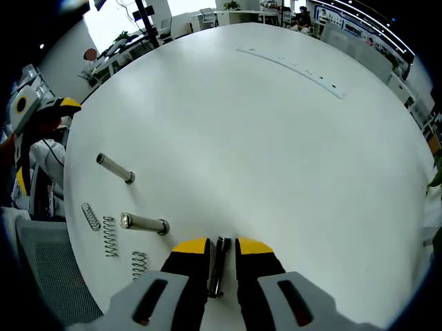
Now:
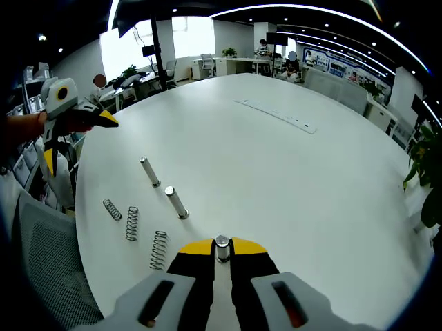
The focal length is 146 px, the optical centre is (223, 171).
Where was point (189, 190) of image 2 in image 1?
[169, 190]
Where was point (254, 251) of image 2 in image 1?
on the gripper
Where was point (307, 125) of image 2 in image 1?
[334, 86]
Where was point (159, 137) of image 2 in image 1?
[137, 107]
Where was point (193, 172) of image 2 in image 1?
[175, 158]
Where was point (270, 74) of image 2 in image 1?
[279, 26]
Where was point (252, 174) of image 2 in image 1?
[262, 161]
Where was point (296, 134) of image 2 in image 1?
[323, 97]
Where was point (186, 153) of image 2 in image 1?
[167, 127]
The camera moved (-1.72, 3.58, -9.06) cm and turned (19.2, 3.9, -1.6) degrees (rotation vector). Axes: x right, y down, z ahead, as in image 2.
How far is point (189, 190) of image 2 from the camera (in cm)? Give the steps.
Match in image 1: (169, 190)
Lens distortion: small
Corrected for the turn = (169, 190) rotated by (-19.2, -3.9, 1.6) degrees = (149, 244)
Disparity in y = 244 - 190 = 54 px
Pixels from centre = 244 - 171 = 73 px
Depth = (focal length * move down - pixels from centre * move ahead) / disparity = (146 * 3.58 - 73 * (-9.06)) / 54 = (522.68 - (-661.38)) / 54 = 1184.06 / 54 = 21.9 cm
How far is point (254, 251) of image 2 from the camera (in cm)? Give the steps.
Match in image 1: it moves with the camera, so can't triangulate
Depth: about 8.3 cm
